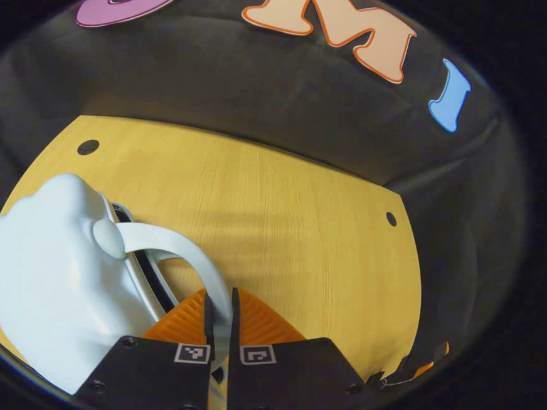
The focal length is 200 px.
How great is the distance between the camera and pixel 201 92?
32.8cm

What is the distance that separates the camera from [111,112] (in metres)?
0.323

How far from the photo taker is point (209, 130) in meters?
0.428

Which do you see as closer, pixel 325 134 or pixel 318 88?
pixel 318 88

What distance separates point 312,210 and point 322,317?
254 mm

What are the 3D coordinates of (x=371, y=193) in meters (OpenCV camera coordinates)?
(0.317, -0.043, 0.593)

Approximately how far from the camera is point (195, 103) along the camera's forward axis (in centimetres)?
35.0

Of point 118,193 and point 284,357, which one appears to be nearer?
point 284,357

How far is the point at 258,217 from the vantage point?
1.226 feet

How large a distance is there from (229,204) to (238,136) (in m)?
0.208

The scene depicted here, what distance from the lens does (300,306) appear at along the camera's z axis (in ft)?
1.017

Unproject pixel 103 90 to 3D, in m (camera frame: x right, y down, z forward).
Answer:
(-0.360, -0.312, 0.258)

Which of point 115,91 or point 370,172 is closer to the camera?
point 115,91

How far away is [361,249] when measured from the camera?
1.456 feet

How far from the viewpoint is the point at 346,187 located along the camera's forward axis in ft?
1.795

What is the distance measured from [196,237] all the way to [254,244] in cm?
10.2

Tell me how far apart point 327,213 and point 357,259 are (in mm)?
141

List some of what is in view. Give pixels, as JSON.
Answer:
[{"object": "suitcase", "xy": [52, 276]}]
